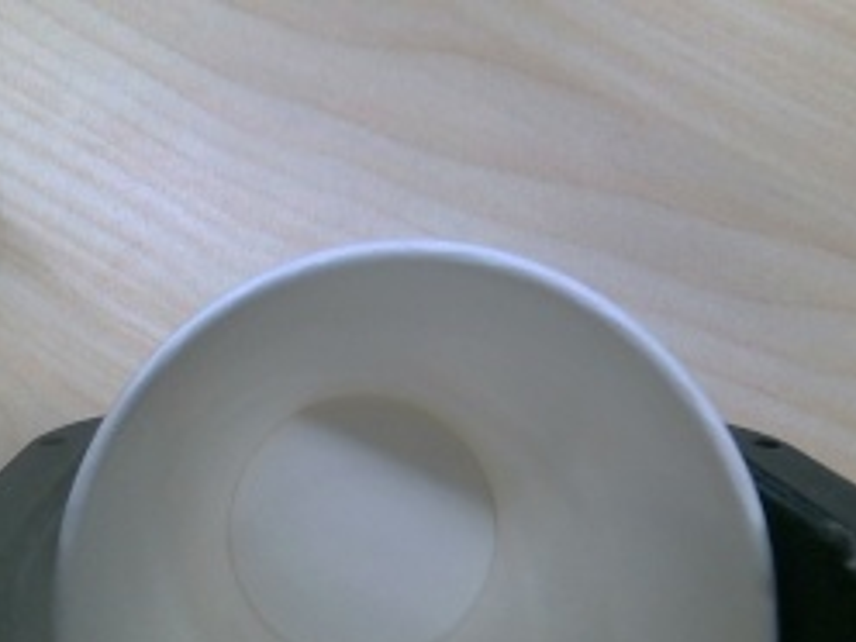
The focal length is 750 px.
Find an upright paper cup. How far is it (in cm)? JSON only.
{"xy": [412, 571], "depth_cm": 14.3}
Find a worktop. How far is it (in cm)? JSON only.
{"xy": [702, 208], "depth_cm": 15.7}
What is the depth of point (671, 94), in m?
0.158
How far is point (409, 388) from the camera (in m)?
0.131
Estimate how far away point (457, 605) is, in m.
0.142
